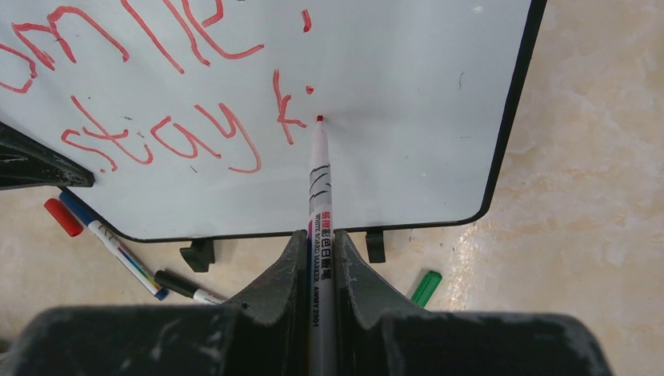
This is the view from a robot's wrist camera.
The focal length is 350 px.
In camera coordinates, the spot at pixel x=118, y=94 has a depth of 17 centimetres.
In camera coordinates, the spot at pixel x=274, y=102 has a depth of 17 centimetres.
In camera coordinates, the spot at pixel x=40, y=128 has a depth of 20 centimetres.
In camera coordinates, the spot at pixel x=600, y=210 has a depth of 26 centimetres.
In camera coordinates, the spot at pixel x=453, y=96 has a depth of 16 centimetres.
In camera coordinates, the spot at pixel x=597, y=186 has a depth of 26 centimetres.
